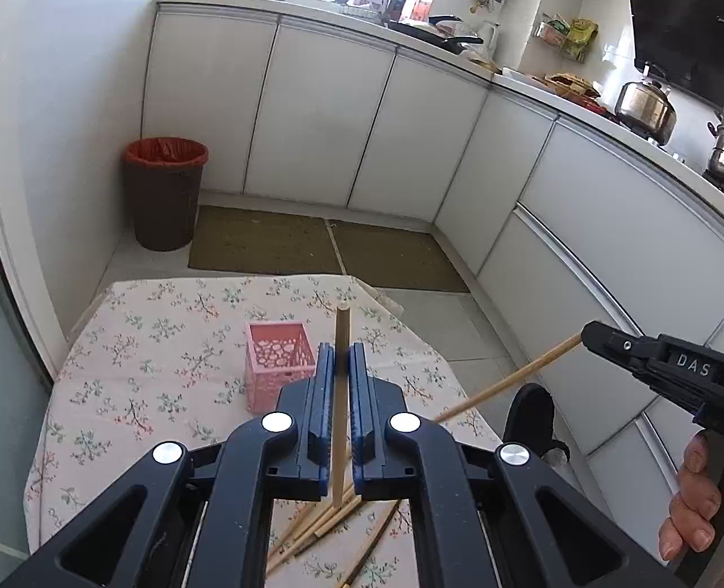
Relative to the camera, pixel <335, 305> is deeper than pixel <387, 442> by 52.7 cm.
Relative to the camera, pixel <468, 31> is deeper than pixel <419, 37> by 22.0 cm.
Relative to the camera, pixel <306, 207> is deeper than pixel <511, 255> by 25.6 cm.
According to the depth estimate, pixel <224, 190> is 114.2 cm from the camera.
